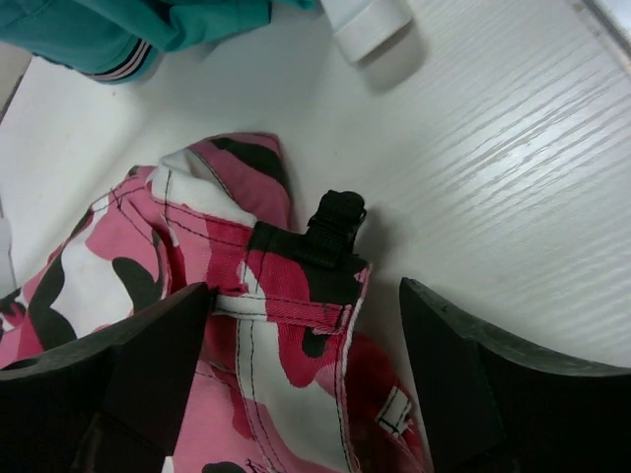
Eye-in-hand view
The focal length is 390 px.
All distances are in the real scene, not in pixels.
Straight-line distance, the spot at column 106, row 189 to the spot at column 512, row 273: 0.318 m.
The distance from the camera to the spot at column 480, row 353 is 0.080 m.
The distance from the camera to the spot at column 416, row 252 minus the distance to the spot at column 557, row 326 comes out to 0.031 m.
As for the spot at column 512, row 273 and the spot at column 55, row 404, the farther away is the spot at column 512, row 273.
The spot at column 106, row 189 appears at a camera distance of 0.330 m.
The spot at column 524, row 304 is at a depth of 0.138 m.
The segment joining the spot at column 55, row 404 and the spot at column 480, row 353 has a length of 0.078 m.
